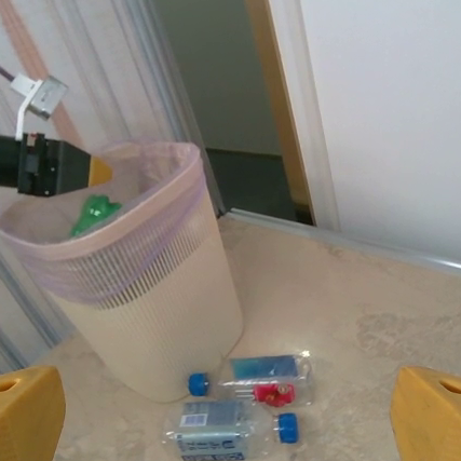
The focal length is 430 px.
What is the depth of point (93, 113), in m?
0.825
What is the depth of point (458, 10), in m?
0.541
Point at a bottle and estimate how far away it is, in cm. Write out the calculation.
Position in the image: (203, 430)
Endpoints: (165, 432), (297, 429)
Apparent size = sqrt((297 - 165)^2 + (432 - 429)^2) = 132 px
Physical size: about 15.6 cm
Depth = focal length * physical size / apparent size = 430 * 15.6 / 132 = 50.8 cm
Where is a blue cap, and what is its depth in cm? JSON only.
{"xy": [287, 424], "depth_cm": 48.4}
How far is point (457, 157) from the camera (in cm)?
64.9
